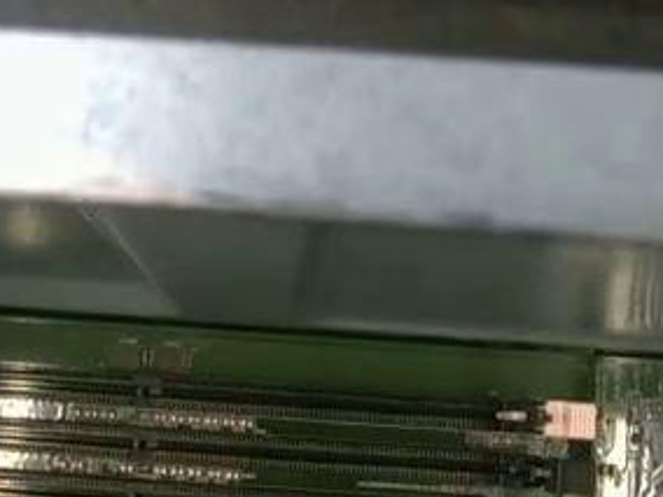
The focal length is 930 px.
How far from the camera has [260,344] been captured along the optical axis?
0.181 m

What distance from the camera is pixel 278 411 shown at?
179 millimetres

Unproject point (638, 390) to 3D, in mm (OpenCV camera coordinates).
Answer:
(61, 29, 187)

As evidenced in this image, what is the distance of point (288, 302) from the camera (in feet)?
0.516

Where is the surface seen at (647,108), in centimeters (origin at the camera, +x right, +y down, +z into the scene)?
(1.2, -0.5, 3.7)

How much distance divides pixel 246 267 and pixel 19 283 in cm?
7.0

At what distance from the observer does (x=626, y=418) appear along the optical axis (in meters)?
0.186

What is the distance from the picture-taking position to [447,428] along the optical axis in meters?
0.180

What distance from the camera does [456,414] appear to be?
7.11 inches

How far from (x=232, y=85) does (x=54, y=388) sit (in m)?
0.153

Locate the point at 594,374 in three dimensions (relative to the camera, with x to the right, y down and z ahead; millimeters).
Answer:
(52, 25, 186)

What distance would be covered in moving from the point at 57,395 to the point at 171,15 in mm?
153

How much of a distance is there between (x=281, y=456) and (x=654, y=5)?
15.0 cm

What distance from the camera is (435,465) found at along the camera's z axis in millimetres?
179

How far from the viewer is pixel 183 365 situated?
0.588ft

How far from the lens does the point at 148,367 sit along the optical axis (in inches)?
7.03

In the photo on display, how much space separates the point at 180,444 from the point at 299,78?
15.0cm

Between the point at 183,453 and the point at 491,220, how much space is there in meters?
0.150
